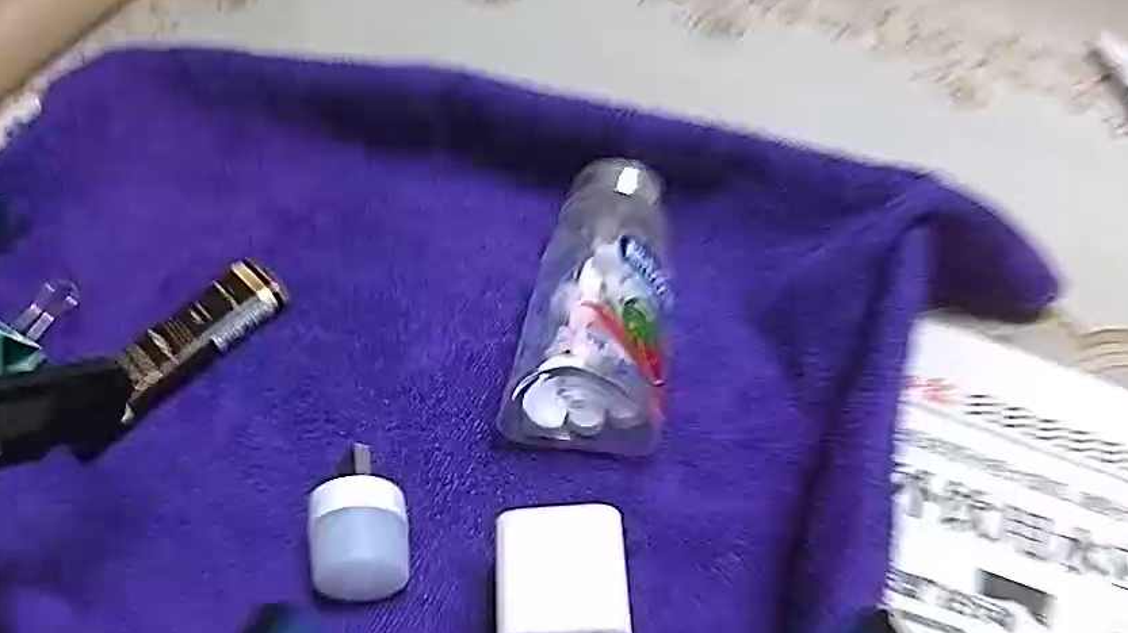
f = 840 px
Query: Is the small white USB light more than 0.4 inches in width?
Result: yes
Query: The small white USB light is fixed in place; which horizontal direction should the white charger plug be shifted to reach it?
Result: left
